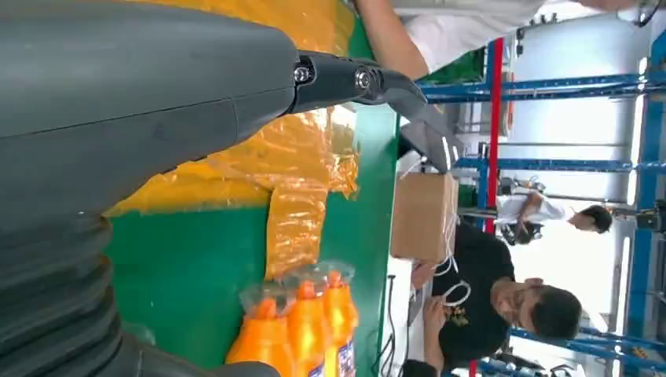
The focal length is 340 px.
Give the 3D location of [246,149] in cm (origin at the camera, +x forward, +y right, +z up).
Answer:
(35.5, -9.8, 4.3)

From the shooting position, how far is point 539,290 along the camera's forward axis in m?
1.012

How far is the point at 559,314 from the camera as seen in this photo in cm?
95.7

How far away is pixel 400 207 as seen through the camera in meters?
0.761

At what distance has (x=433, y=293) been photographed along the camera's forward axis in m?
1.153

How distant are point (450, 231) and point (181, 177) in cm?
64.2

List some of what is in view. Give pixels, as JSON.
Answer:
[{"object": "sheet", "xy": [302, 157]}]

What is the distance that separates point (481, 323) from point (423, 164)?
633 millimetres

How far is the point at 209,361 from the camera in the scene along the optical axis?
0.337 m

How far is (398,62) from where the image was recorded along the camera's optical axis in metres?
0.625

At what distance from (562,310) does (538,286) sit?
9.1cm

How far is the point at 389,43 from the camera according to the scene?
610mm

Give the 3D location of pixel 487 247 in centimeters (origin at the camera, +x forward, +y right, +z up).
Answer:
(114.7, 50.8, -19.6)

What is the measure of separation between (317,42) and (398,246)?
46.8cm

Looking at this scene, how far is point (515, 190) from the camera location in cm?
307.4
